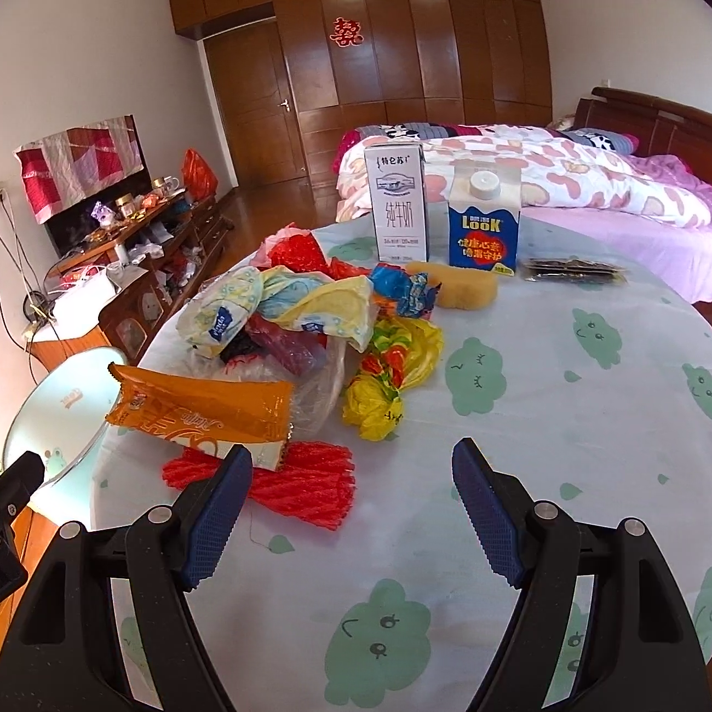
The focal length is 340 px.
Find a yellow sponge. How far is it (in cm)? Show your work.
Pixel: (463, 288)
Edge pixels: (445, 308), (452, 266)
Apparent span = √((452 - 445)² + (308 - 266)²) = 43 px
Real span ≈ 3.7 cm
Distance = focal length · real span / apparent span = 340 · 3.7 / 43 = 29.3 cm
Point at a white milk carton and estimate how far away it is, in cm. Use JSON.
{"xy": [398, 203], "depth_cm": 31.6}
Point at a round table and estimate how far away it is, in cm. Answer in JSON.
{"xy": [598, 438], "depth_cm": 16.7}
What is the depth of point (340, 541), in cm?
15.7
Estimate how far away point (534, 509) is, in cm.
7.0
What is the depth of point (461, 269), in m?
0.28
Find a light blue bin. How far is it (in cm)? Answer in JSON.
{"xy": [63, 411], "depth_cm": 35.4}
